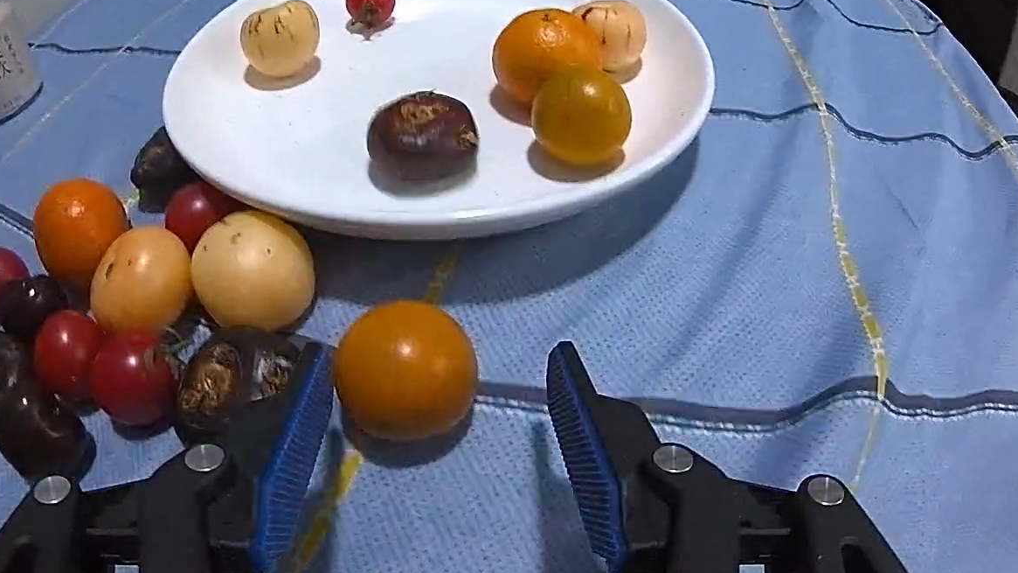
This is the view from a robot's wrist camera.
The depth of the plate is 227 mm.
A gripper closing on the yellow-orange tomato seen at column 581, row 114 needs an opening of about 36 mm.
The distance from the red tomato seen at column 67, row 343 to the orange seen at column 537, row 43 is 208 mm.
